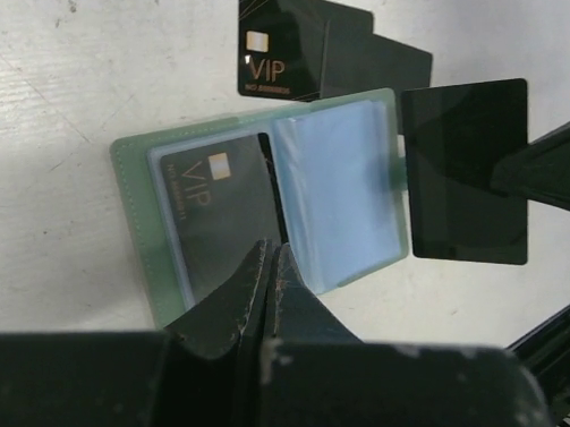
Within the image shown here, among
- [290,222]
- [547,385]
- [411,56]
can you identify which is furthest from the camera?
[547,385]

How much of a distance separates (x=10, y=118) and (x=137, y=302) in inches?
3.54

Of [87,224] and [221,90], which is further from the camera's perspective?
[221,90]

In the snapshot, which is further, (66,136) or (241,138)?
(241,138)

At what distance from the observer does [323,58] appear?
233mm

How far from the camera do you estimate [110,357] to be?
33 mm

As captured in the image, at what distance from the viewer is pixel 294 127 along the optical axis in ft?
0.711

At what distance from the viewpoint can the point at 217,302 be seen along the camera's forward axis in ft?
0.310

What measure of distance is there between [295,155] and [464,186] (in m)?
0.080

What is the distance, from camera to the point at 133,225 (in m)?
0.189

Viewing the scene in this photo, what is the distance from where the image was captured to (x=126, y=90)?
0.183m

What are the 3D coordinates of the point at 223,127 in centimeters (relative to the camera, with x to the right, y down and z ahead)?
(-2.8, -3.9, 20.1)

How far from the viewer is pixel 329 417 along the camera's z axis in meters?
0.031

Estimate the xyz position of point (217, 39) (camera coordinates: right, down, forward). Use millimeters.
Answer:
(-31, -80, 201)

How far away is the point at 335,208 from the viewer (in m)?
0.237

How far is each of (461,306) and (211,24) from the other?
0.839 feet

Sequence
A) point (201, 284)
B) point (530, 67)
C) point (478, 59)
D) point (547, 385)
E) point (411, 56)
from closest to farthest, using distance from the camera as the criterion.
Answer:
point (201, 284) < point (411, 56) < point (478, 59) < point (530, 67) < point (547, 385)

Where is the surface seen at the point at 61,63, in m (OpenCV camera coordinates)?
(-0.086, -0.058, 0.170)

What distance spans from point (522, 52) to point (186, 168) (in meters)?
0.278

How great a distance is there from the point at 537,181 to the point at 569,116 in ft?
0.806

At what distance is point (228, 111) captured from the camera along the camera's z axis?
0.686 feet

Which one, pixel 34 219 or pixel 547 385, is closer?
pixel 34 219

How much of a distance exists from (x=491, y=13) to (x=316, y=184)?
19.2 centimetres
